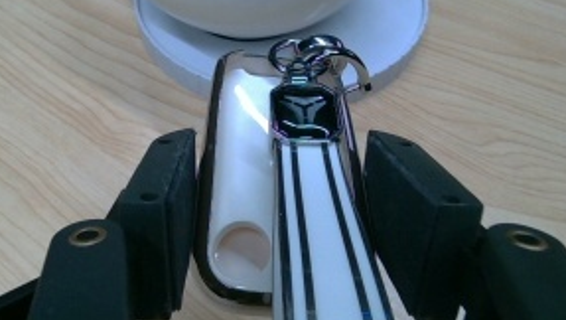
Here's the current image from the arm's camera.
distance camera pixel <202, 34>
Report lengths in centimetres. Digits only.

22.3

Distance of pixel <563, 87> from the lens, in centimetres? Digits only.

23.6

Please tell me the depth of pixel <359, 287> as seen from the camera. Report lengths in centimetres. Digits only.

7.2

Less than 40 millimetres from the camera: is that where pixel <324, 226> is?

no

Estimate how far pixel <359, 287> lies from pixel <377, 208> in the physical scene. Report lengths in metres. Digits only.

0.028

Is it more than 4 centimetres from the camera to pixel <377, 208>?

yes

